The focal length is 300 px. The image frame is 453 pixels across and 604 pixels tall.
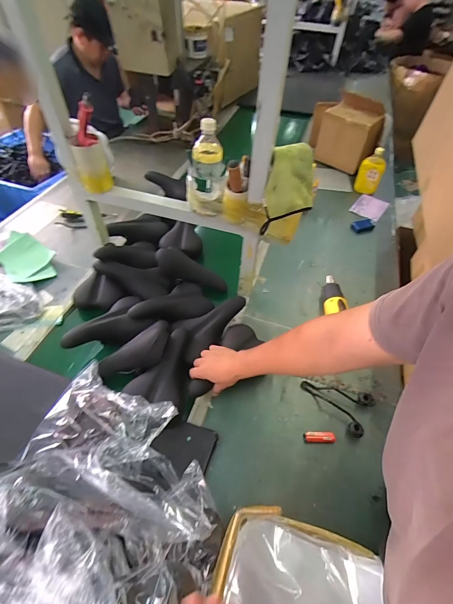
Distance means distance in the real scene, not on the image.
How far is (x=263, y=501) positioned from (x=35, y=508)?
44.9 centimetres

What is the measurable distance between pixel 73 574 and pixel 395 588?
40.8 cm

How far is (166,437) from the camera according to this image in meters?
0.72

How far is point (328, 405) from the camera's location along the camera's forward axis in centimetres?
80.4

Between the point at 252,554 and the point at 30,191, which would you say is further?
the point at 30,191

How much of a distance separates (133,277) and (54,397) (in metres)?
0.42

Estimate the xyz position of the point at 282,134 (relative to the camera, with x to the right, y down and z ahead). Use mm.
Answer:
(403, -1197, 2168)

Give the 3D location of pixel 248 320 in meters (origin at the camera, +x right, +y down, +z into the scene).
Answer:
(0.071, 0.059, 0.968)

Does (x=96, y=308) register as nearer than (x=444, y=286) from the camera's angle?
No

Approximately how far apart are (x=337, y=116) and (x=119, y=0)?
112.1 centimetres

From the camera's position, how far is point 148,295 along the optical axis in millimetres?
1024

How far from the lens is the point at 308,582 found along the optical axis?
20.98 inches

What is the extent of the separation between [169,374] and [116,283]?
39.0 centimetres

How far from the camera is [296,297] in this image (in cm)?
107.3

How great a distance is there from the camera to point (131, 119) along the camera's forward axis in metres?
2.01

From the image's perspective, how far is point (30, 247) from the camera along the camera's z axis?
1.11 m

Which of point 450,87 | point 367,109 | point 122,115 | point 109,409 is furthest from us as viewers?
point 122,115

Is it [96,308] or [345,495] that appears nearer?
[345,495]

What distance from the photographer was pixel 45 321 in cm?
94.5

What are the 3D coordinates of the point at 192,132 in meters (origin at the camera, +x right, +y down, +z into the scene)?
(-0.190, -0.936, 1.679)

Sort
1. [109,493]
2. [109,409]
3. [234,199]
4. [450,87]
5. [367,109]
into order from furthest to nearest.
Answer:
[367,109] > [450,87] > [234,199] > [109,409] > [109,493]

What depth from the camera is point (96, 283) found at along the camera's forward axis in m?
0.98

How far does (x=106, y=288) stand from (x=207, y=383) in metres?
0.49
